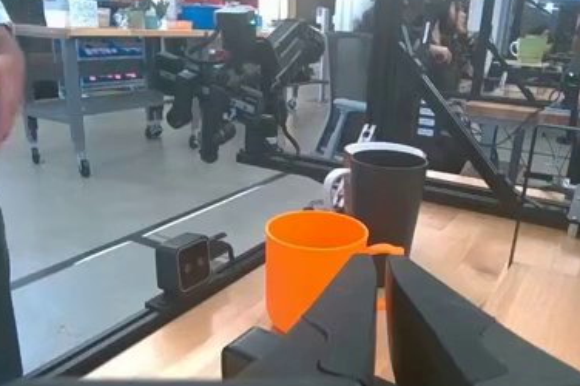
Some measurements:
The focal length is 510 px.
Operator check: the orange mug at (312,250) left or right of TCP? -> Left, that's it.
Fingertips: closer than 70 cm to the black mug at (383,176)? -> yes
gripper pushed 40 cm where it points... still short of the orange mug at (312,250)? -> no
